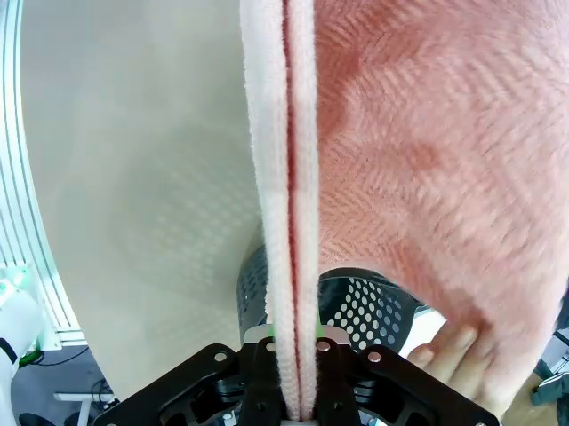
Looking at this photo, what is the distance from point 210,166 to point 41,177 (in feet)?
0.903

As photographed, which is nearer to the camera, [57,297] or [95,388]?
[57,297]

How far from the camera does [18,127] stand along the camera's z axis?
0.467 metres

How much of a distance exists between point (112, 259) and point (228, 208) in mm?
210

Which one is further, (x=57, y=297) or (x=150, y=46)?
(x=57, y=297)

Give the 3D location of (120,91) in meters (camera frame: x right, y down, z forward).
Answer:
(-0.236, -0.182, 0.394)

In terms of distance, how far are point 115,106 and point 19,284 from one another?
49.7 cm

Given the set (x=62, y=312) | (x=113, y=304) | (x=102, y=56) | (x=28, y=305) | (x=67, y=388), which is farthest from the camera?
(x=67, y=388)

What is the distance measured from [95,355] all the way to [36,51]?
0.547 metres

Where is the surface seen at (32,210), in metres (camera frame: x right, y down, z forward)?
(-0.529, -0.017, 0.526)

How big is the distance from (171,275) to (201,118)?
0.256 m

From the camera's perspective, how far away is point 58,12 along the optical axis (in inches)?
12.54

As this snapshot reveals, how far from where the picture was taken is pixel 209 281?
0.528m

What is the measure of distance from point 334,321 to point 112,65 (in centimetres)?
56.4

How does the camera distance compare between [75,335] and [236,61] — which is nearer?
[236,61]

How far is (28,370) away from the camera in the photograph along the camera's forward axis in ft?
4.398

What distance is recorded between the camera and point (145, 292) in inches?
19.72

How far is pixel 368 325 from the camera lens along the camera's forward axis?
1.654ft

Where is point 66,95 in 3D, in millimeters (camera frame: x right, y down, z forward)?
(-321, -181, 369)

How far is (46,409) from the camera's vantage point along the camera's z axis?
1450 mm

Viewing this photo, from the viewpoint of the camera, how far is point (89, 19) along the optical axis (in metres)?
0.341

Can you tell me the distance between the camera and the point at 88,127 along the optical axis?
1.298 feet

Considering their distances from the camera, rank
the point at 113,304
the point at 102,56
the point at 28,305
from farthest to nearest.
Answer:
1. the point at 28,305
2. the point at 113,304
3. the point at 102,56
